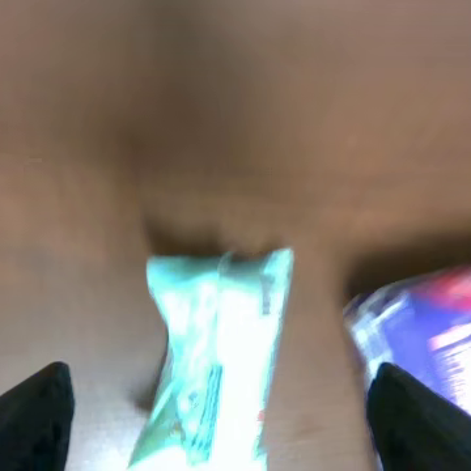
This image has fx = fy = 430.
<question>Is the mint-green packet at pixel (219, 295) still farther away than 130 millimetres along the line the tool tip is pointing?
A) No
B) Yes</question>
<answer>A</answer>
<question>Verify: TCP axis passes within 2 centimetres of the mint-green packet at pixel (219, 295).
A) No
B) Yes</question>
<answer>A</answer>
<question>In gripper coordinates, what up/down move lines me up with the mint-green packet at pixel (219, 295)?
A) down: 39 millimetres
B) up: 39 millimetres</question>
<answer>A</answer>
